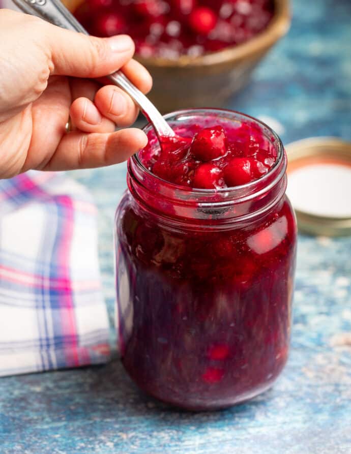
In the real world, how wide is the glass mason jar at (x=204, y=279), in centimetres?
About 8.3 centimetres, judging by the image.
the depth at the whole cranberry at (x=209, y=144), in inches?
Its depth is about 17.8 inches.
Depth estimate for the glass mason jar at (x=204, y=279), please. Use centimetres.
About 45.6 centimetres.
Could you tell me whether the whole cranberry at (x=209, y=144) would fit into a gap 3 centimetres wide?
yep
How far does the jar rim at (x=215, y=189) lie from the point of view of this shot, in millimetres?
442 millimetres.
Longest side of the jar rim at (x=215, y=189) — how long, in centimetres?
around 6.8 centimetres
